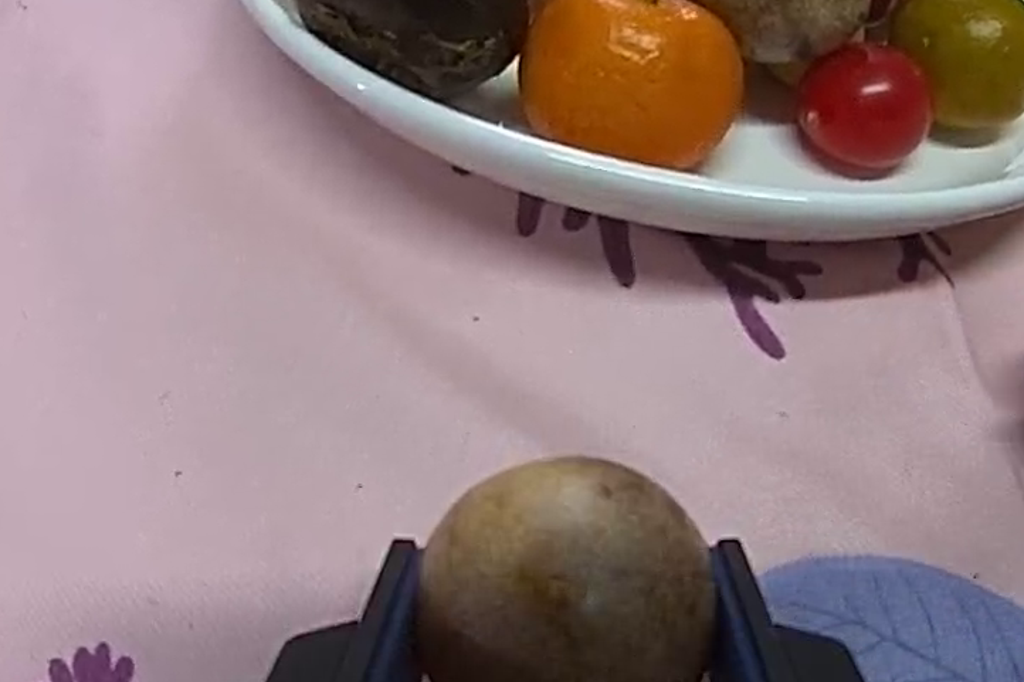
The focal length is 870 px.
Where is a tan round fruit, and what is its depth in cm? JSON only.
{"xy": [565, 580], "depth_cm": 9.7}
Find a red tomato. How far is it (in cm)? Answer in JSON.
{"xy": [864, 101], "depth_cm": 17.3}
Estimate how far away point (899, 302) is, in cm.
17.5
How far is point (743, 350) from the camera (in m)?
0.17
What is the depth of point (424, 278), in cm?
17.0
